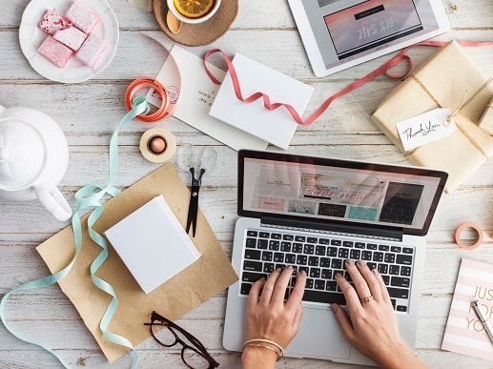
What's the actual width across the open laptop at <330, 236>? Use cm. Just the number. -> 35
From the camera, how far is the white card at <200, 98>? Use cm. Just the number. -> 140
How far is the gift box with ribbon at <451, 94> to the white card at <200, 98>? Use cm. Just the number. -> 41
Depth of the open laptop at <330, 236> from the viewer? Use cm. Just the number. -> 139
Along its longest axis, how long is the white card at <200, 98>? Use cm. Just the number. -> 19
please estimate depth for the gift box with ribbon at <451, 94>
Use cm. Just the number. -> 138
